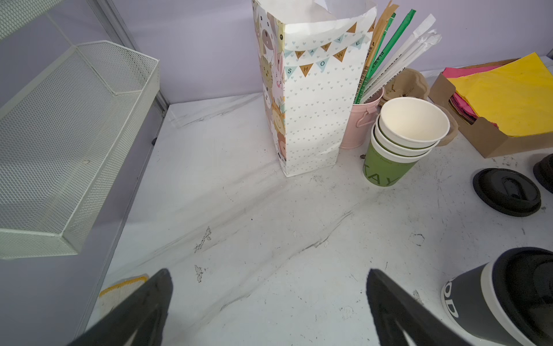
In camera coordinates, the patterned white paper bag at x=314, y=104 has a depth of 292 mm.
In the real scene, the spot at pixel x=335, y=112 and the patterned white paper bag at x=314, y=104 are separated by 43 mm, point to point.
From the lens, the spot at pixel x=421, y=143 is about 264 mm away.
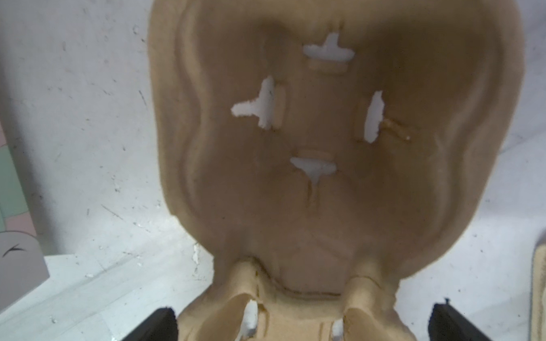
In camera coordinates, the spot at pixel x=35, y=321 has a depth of 183 mm.
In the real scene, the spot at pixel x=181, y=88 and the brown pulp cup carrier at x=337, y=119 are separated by 69 mm, point to point.
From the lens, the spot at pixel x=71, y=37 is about 130 mm away.
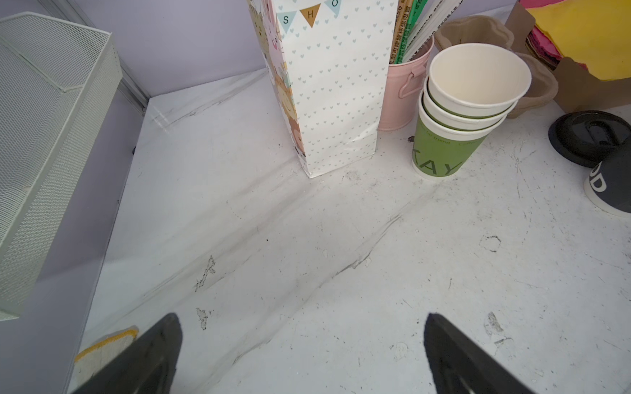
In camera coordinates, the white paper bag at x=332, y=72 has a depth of 252 mm.
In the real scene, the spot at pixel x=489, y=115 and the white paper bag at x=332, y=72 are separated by 156 mm, point to point.
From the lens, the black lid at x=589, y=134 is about 339 mm away.
